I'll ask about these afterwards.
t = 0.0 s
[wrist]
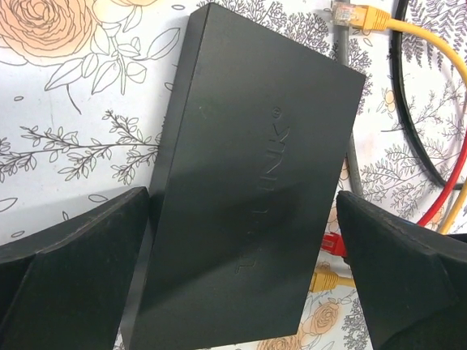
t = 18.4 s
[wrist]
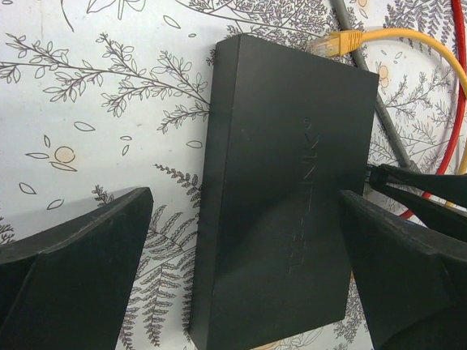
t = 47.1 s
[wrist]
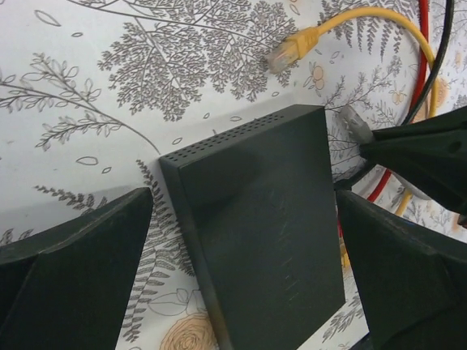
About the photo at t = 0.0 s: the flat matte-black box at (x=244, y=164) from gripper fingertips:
1.6 centimeters
